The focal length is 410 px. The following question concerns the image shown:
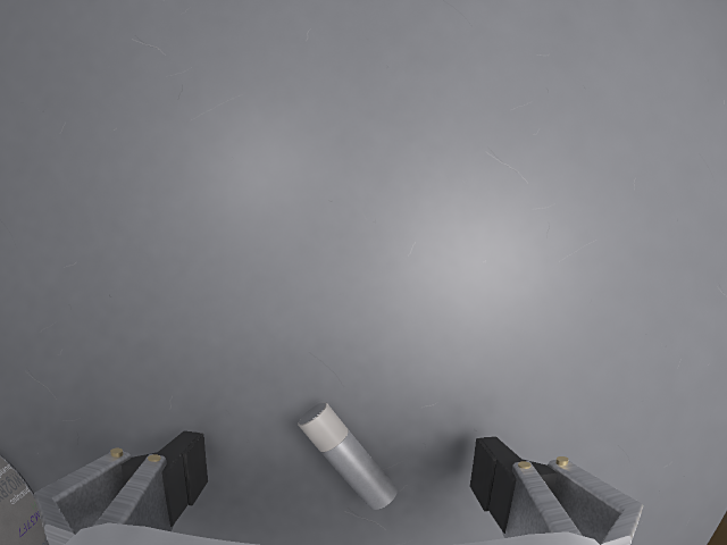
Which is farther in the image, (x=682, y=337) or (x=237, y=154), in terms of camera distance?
(x=682, y=337)

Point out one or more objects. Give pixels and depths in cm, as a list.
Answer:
- battery [348,455]: 14.5 cm

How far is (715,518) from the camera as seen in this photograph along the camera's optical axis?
18.8 cm

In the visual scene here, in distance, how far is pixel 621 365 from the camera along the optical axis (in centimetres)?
17.0

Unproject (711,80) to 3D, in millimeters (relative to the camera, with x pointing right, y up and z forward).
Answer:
(223, 120, 172)

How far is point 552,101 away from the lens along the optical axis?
0.16 meters

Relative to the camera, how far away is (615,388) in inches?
6.70

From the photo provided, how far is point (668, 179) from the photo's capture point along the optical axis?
16.9cm

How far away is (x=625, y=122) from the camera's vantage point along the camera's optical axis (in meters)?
0.17

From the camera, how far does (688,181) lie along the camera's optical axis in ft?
0.56

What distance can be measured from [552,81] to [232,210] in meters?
0.15

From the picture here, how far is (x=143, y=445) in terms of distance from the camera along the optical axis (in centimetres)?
15.2

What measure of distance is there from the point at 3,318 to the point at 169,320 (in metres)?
0.10

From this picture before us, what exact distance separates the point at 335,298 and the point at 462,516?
0.12 meters

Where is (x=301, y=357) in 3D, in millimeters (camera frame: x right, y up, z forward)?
(-24, -33, 156)

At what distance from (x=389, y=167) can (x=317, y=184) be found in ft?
0.10

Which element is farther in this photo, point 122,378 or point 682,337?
point 682,337
